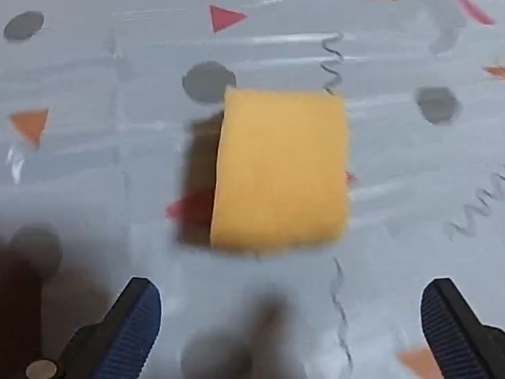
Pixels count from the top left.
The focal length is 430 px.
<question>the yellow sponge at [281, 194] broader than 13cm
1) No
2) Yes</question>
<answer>1) No</answer>
